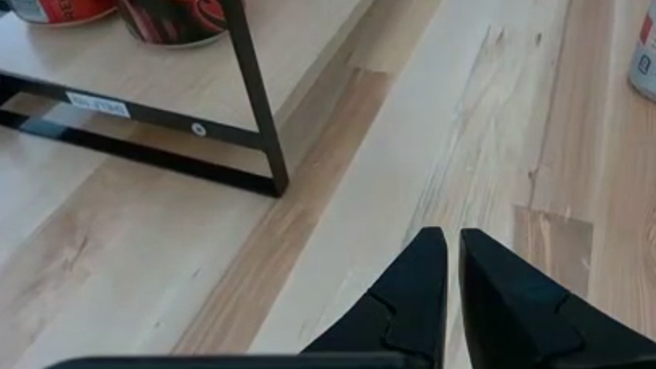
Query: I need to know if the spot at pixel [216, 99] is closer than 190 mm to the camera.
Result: nope
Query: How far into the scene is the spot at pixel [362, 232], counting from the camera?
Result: The spot at pixel [362, 232] sits about 261 mm away.
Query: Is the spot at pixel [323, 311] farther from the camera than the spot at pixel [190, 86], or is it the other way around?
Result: The spot at pixel [190, 86].
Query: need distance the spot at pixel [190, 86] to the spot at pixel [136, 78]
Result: My estimate is 30 mm.
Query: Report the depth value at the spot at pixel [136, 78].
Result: It's 284 mm away.
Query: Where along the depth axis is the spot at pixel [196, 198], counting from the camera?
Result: It's roughly 287 mm from the lens.
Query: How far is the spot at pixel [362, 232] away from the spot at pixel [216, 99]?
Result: They're about 97 mm apart.
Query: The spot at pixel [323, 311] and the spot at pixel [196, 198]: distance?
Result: roughly 97 mm
